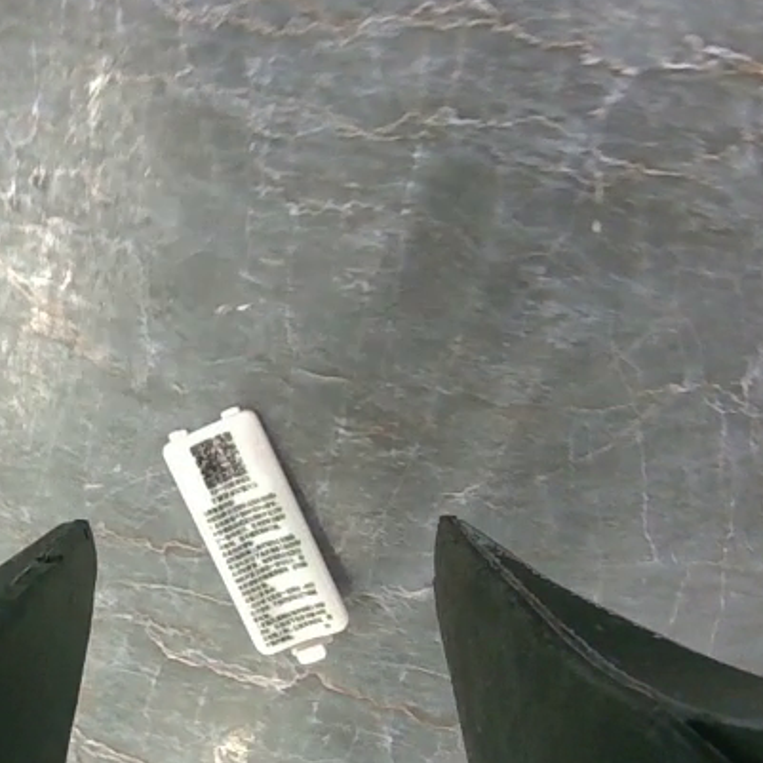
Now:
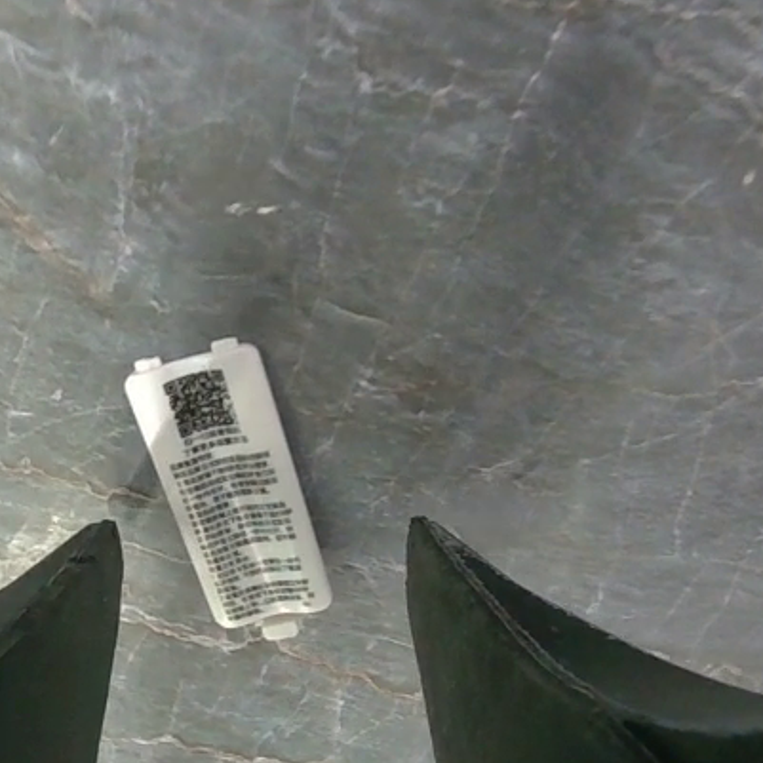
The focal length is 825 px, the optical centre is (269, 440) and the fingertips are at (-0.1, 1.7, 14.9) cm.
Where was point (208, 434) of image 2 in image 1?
[228, 485]
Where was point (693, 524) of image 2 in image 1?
[661, 527]
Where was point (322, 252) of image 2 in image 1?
[288, 332]
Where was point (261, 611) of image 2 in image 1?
[293, 637]
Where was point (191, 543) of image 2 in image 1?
[228, 580]
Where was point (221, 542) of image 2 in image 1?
[250, 576]
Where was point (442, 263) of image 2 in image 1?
[378, 327]
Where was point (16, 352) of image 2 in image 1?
[85, 438]
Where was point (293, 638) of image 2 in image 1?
[328, 666]
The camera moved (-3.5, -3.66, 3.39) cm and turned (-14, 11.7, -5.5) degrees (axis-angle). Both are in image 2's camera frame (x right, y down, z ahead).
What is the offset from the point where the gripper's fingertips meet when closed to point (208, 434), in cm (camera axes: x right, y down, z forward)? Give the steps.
In image 1: (228, 485)
Lens distortion: small
With the camera's turn undone = (228, 485) rotated by (14, -11.7, 5.5) degrees = (58, 266)
Disparity in y = 266 - 434 = -168 px
Pixels from centre = 266 - 440 = -174 px
Depth = (focal length · move down - pixels from centre · move ahead) / disparity = (825 · (-3.66) - (-174) · 3.39) / (-168) = (-3019.5 - (-589.86)) / (-168) = -2429.64 / (-168) = 14.5 cm
Right of the camera = (x - centre x) · depth / focal length = (208 - 269) · 14.5 / 825 = -1.1 cm
Down from the camera = (y - centre y) · depth / focal length = (434 - 440) · 14.5 / 825 = -0.1 cm
From the fingertips = (right, down, depth) - fingertips = (-1.1, -0.1, 14.5) - (-0.1, 1.7, 14.9) = (-1.0, -1.8, -0.4) cm
Between the fingers? maybe
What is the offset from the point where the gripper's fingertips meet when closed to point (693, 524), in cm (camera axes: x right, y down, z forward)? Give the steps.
In image 1: (661, 527)
Lens distortion: small
With the camera's turn undone = (661, 527) rotated by (14, -11.7, 5.5) degrees = (470, 352)
Disparity in x = 470 - 693 = -223 px
Pixels from centre = 470 - 269 = 201 px
Depth = (focal length · move right - pixels from centre · move ahead) / disparity = (825 · (-3.5) - 201 · 3.39) / (-223) = (-2887.5 - 681.39) / (-223) = -3568.89 / (-223) = 16.0 cm
Right of the camera = (x - centre x) · depth / focal length = (693 - 269) · 16.0 / 825 = 8.2 cm
Down from the camera = (y - centre y) · depth / focal length = (524 - 440) · 16.0 / 825 = 1.6 cm
From the fingertips = (right, down, depth) - fingertips = (8.2, 1.6, 16.0) - (-0.1, 1.7, 14.9) = (8.3, -0.1, 1.1) cm
Between the fingers? no
